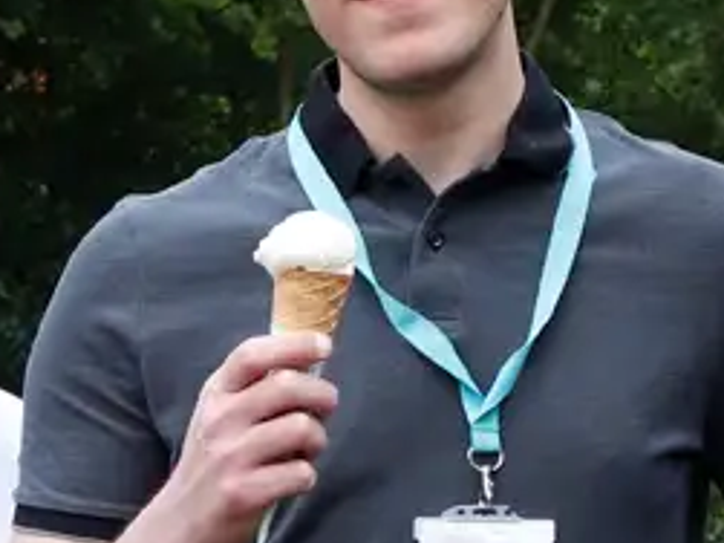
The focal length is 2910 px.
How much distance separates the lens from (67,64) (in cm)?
1707

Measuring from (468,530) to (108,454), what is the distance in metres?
0.45

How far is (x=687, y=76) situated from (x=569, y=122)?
13696 mm

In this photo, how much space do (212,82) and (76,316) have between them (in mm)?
14121

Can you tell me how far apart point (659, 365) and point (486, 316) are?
20 centimetres

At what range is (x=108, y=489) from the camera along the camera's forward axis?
3.30 metres

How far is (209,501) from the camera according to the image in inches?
113

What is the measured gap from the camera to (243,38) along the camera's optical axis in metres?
17.0

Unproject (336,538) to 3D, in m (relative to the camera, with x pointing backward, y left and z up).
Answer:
(-3.18, 0.03, -0.29)

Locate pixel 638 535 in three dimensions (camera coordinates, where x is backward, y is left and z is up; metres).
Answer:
(-3.18, -0.31, -0.29)

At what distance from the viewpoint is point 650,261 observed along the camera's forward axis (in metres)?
3.25

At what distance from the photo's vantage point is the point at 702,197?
331cm

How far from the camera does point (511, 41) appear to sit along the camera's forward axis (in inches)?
134

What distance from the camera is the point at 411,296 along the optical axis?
3241mm

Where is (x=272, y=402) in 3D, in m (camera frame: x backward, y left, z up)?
(-2.82, 0.09, -0.13)

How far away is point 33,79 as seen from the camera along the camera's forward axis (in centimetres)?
1721
